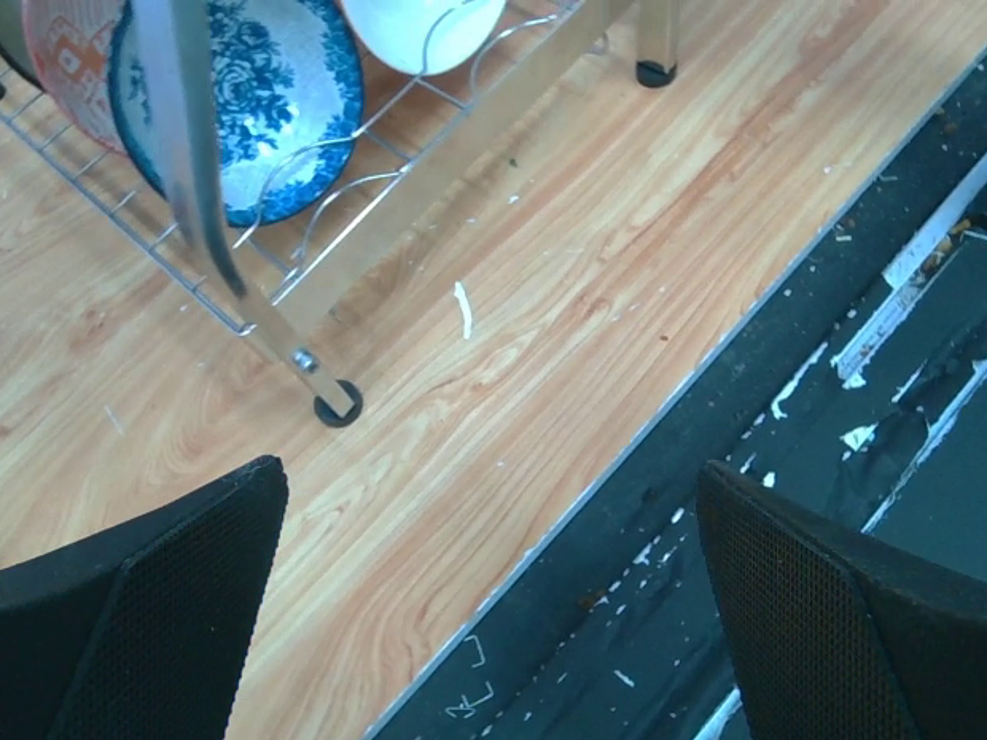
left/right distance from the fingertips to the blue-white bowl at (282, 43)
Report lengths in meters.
About 0.107 m to the left, I think.
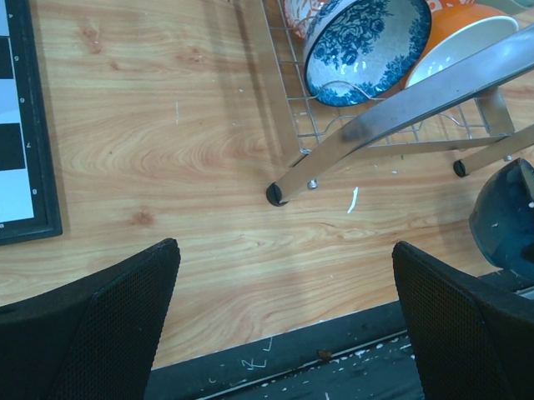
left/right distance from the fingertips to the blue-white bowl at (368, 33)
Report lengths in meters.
About 0.077 m to the right, I think.
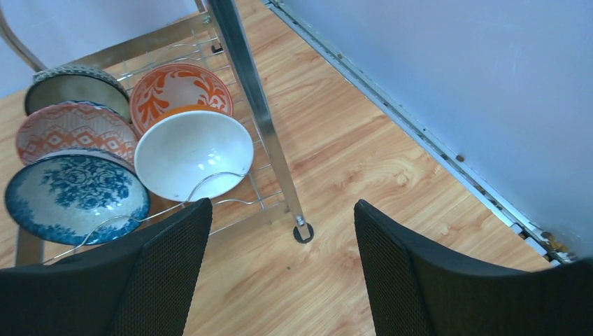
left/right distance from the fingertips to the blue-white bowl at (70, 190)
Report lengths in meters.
About 0.235 m to the left, I think.
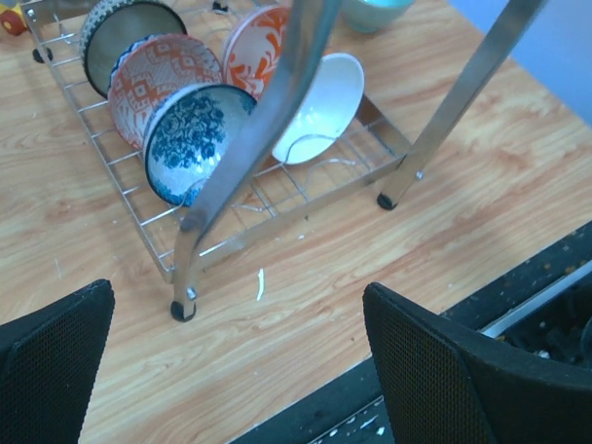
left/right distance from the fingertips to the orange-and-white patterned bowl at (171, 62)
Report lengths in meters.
About 0.064 m to the left, I think.
